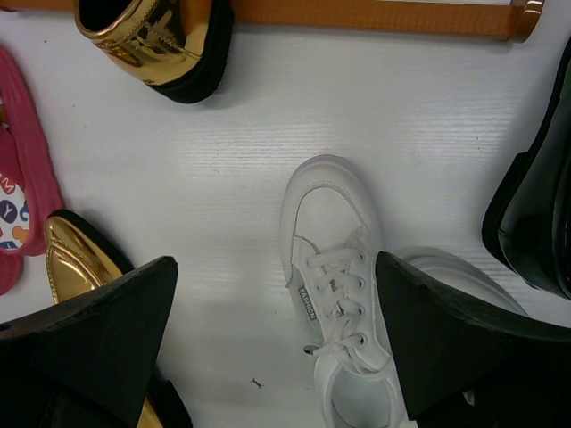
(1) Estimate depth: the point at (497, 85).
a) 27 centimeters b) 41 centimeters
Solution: a
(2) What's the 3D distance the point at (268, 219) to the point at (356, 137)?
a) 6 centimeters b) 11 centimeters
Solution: b
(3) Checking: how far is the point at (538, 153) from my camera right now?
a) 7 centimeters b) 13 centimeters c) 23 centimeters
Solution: c
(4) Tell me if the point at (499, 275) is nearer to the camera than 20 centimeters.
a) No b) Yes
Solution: a
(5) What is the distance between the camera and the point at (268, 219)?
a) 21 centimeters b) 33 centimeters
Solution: b
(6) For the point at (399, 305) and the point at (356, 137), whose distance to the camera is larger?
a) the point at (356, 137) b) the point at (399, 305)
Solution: a
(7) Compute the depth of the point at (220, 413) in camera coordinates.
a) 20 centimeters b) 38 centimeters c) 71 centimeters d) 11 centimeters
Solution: b
